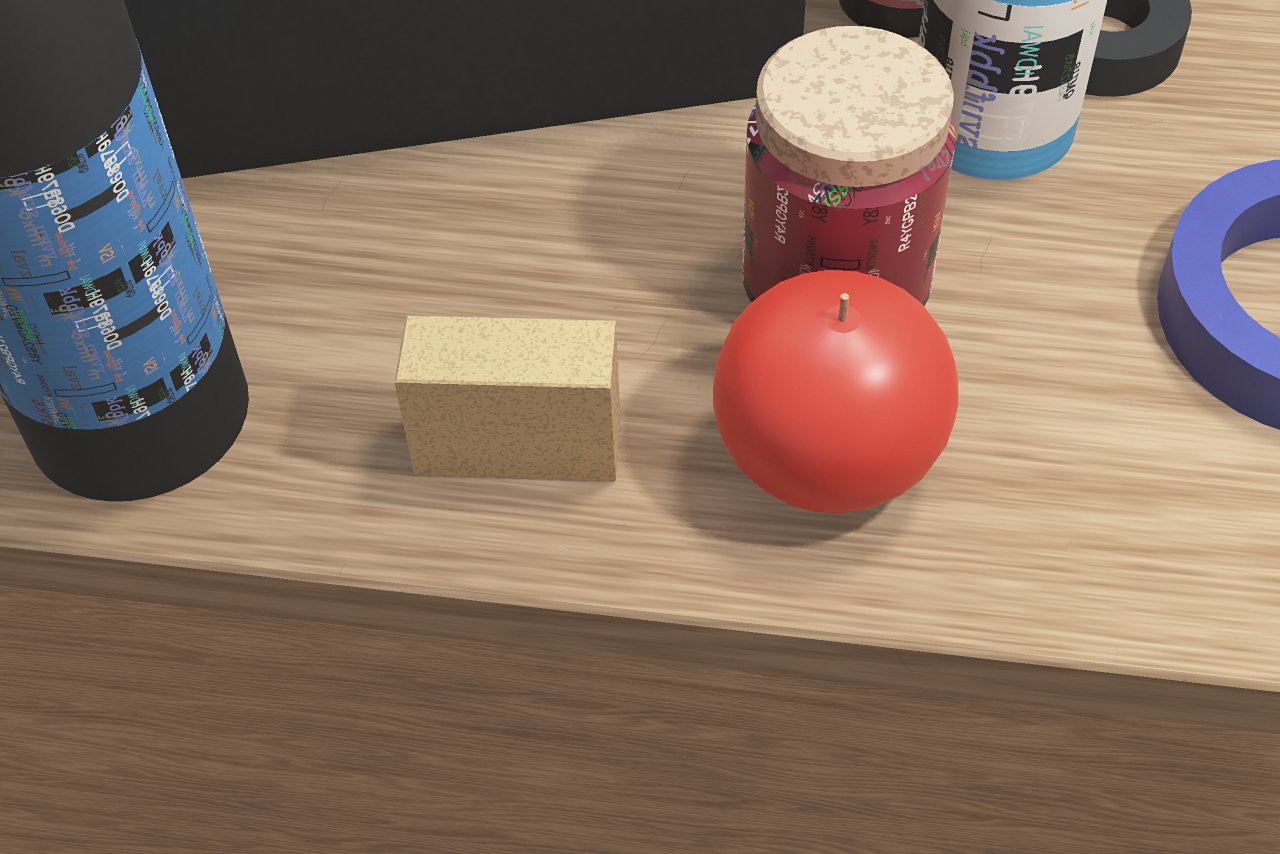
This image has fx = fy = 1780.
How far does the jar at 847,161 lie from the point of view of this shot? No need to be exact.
22 in.
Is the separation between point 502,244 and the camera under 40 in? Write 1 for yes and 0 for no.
1
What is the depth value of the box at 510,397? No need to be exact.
22 in.
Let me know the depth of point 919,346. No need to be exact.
21 in.
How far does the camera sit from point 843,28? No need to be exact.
23 in.
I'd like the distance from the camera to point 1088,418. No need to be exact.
24 in.
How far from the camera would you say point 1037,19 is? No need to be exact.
24 in.
